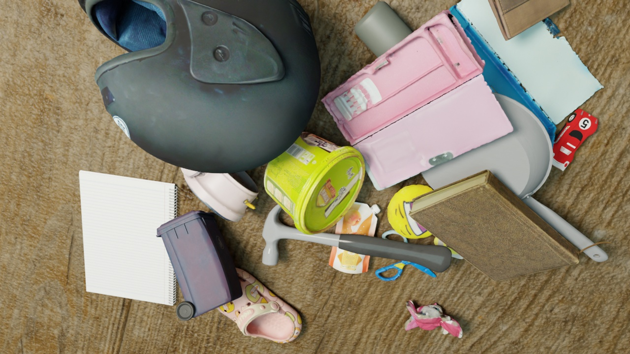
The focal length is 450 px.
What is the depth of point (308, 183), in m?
0.63
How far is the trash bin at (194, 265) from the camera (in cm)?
74.9
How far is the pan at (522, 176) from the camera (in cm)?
66.1
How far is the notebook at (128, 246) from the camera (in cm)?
82.4
